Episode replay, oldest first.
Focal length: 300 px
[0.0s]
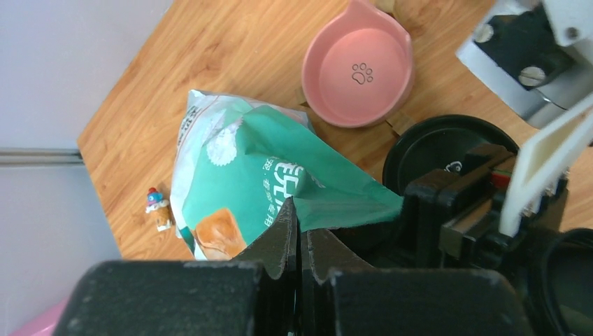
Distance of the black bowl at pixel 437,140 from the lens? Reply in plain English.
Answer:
Approximately 317 mm.
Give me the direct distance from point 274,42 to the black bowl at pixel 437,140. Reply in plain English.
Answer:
Close to 269 mm.
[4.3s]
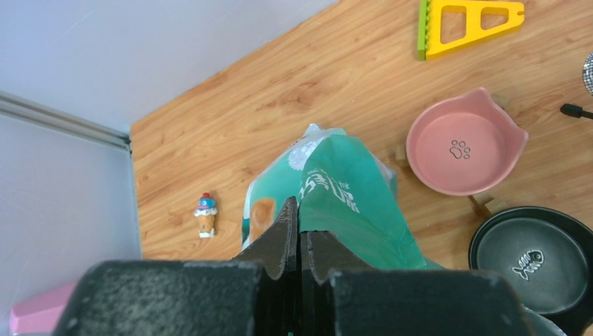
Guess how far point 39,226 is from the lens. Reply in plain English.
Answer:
Around 527 mm.
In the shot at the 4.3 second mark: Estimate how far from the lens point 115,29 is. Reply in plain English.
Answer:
About 490 mm from the camera.
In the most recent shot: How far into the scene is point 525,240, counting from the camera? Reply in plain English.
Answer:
About 347 mm.
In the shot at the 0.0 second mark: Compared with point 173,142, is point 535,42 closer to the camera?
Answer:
Yes.
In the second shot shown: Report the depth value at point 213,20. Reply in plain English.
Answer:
526 mm, roughly.
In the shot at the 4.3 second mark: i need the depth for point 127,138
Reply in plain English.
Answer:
Estimated at 749 mm.
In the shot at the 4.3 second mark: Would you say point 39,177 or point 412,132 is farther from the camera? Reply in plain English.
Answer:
Probably point 39,177.
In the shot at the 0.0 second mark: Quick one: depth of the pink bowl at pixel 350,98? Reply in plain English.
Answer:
Depth: 361 mm.
